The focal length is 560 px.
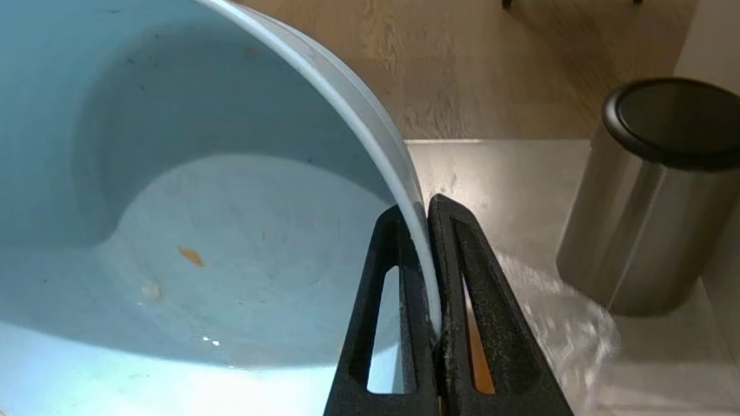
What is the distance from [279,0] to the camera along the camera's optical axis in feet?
5.957

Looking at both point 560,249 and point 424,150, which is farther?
point 424,150

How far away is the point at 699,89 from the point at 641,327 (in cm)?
36.9

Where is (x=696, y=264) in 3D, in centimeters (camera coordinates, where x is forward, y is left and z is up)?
(81.0, -48.1, -8.3)

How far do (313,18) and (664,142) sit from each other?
48.81 inches

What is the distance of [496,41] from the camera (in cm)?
155.7

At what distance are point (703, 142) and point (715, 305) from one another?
317 millimetres

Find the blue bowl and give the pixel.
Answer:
[107,228]

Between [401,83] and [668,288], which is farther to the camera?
[401,83]

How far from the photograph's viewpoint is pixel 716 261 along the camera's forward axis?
867 mm

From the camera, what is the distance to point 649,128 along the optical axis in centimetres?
73.2

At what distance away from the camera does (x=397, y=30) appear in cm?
163.3

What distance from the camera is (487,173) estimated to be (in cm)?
116.4

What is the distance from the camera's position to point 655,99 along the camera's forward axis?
0.775 m

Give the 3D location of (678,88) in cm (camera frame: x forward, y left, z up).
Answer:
(78.7, -43.4, 16.8)

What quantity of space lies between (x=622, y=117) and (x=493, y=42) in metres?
0.864

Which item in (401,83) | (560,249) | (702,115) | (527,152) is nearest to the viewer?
(702,115)

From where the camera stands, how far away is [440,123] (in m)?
1.305
